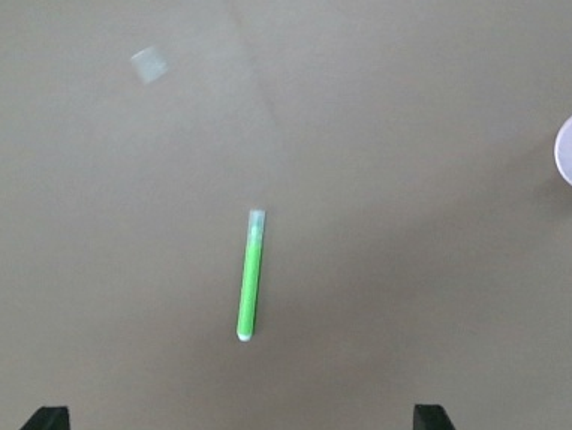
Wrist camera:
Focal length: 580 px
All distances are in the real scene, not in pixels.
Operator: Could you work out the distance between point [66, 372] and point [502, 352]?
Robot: roughly 17.7 inches
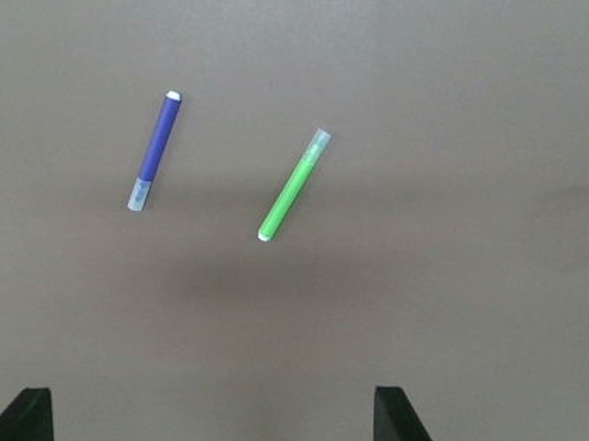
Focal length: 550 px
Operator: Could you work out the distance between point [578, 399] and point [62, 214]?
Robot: roughly 24.1 inches
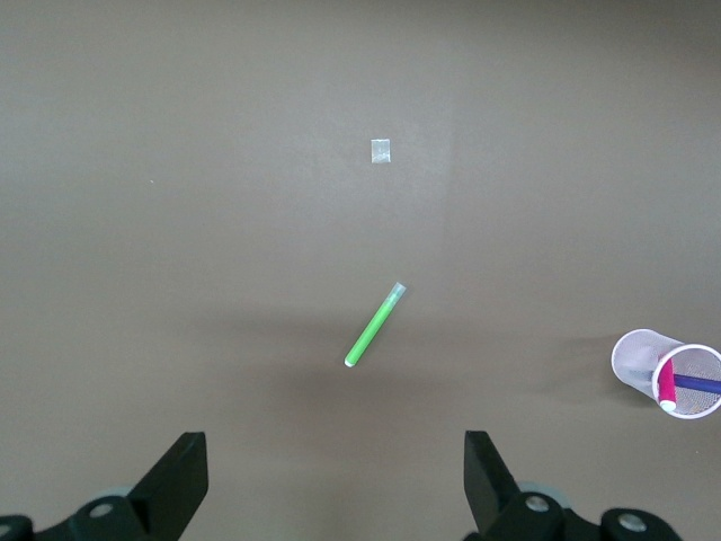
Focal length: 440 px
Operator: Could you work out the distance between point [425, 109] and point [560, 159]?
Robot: roughly 7.3 inches
